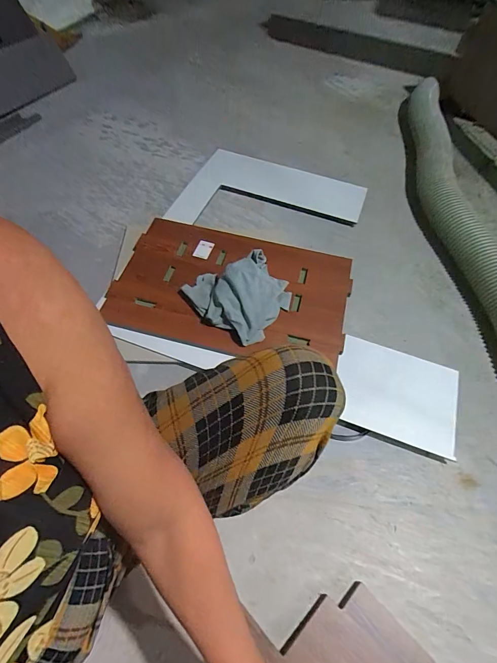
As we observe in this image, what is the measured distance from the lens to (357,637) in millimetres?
535

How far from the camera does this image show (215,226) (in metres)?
0.940

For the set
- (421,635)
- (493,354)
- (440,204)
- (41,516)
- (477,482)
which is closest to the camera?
(41,516)

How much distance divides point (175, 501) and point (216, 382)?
0.375ft

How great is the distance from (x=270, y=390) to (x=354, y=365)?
1.567 ft

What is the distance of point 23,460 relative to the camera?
20.5 centimetres

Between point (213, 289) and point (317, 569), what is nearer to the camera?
point (317, 569)

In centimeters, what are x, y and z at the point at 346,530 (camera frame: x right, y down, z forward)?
(17.9, 36.2, 62.2)

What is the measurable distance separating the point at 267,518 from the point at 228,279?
0.480 meters

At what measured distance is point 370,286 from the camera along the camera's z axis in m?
0.897

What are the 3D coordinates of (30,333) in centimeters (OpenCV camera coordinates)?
(-12.5, 0.1, 19.6)

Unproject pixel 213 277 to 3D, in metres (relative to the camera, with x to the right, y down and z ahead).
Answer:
(-0.085, -0.130, 0.819)

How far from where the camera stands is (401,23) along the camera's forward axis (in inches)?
47.53

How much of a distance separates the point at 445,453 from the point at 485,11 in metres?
1.060

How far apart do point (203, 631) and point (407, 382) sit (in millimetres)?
581

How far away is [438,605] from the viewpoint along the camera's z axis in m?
0.567

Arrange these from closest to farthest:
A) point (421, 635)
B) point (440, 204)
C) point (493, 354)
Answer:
point (421, 635)
point (493, 354)
point (440, 204)

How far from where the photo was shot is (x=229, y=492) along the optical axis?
1.138 feet

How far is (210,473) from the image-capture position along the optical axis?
0.342 meters

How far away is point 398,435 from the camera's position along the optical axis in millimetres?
675

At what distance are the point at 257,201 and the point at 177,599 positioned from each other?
0.915 meters

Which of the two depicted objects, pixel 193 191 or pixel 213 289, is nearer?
pixel 213 289

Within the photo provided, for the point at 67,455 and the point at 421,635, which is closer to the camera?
the point at 67,455
